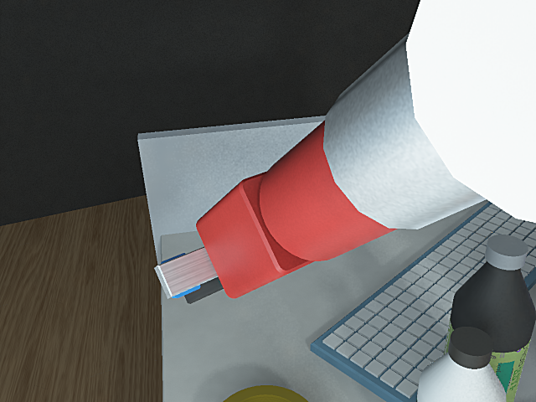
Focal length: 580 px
> please estimate depth for the bottle at column 499, row 308
[1] 66.3 centimetres
[2] 45.4 centimetres
[2]
> Work out which of the keyboard at column 417, row 309 and the spot at column 468, row 246 is closer to the camera.
[1] the keyboard at column 417, row 309
[2] the spot at column 468, row 246
[1]
> What's the distance from my viewpoint to the spot at column 512, row 391?
[1] 49.8 centimetres
[2] 251.8 centimetres
[3] 146.7 centimetres
[4] 85.5 centimetres
[1]
> distance from camera to the spot at column 401, row 397?
[1] 56.4 centimetres
[2] 35.1 centimetres
[1]
> Give the depth of the spot at column 322, row 0 relative to the camera.
[1] 425.2 centimetres
[2] 161.3 centimetres
[3] 690.3 centimetres
[4] 261.9 centimetres
[4]
> The spot at column 251, row 400 or the spot at column 167, row 43: which one is farther away from the camera?
[1] the spot at column 251, row 400
[2] the spot at column 167, row 43
[2]
> Depth reading at the spot at column 490, row 383?
[1] 105.9 centimetres
[2] 42.1 centimetres
[3] 26.5 centimetres
[4] 66.7 centimetres
[2]
> Find the real distance, not the image one, between the bottle at column 499, row 308 and the keyboard at column 417, row 309.
[1] 4.6 centimetres
[2] 10.1 centimetres
[3] 21.9 centimetres
[3]
